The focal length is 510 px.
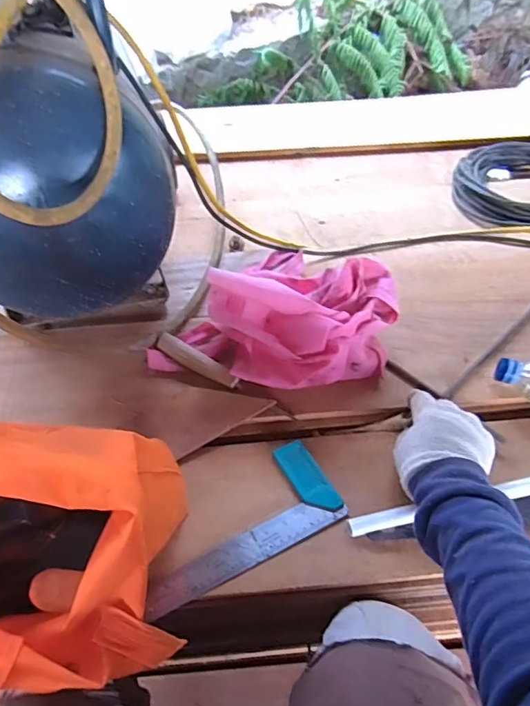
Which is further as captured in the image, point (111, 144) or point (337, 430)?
point (337, 430)

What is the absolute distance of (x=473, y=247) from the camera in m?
0.962

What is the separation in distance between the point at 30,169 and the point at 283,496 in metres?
0.458

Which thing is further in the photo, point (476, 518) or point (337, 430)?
point (337, 430)

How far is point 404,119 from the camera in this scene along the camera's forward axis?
1.392 meters

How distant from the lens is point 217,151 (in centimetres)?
115.7

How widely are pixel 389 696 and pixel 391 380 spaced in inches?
15.23

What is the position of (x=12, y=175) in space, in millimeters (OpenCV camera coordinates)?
(-265, -184, 532)

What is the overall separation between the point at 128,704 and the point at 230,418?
341 mm

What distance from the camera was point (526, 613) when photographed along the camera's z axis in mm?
362

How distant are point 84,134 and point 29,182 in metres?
0.077

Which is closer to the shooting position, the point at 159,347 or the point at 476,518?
the point at 476,518

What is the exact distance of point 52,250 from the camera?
0.577 meters

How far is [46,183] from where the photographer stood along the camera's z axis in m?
0.551

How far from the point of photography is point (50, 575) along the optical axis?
39.8 cm

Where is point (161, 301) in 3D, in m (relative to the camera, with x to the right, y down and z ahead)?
(-0.159, -0.076, 0.778)

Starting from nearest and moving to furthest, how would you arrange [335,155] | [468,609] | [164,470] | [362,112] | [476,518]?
[468,609]
[476,518]
[164,470]
[335,155]
[362,112]

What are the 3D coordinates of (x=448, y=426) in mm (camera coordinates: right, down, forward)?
(201, 83, 572)

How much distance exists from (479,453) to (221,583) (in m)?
0.316

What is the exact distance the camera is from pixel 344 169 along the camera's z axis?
1.196 metres

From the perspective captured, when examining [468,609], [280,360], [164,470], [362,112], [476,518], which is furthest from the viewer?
[362,112]

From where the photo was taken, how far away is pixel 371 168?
1198mm

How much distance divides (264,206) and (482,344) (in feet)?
1.693
